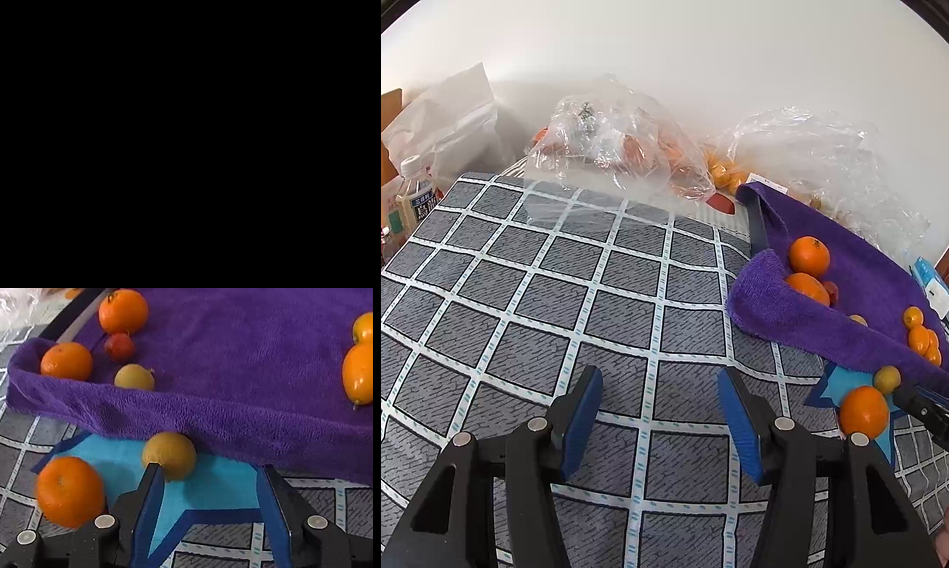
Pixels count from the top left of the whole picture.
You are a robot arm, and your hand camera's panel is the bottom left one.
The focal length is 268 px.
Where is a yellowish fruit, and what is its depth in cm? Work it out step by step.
Pixel: (135, 377)
Endpoints: (115, 375), (154, 378)
Span in the image = √((154 − 115)² + (378 − 375)²) = 39 px
Physical span ≈ 2.5 cm
Distance = focal length × physical span / span in the image = 268 × 2.5 / 39 = 17.2 cm
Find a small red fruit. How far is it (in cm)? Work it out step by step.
Pixel: (118, 347)
Endpoints: (109, 357), (130, 336)
Span in the image = √((130 − 109)² + (357 − 336)²) = 30 px
Physical span ≈ 2.1 cm
Distance = focal length × physical span / span in the image = 268 × 2.1 / 30 = 18.8 cm
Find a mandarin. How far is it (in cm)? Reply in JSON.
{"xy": [70, 491], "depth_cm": 11.6}
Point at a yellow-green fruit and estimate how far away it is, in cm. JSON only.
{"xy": [170, 454], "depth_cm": 12.7}
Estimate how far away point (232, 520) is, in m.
0.12
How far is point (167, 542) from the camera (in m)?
0.12
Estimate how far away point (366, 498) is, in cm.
11.8
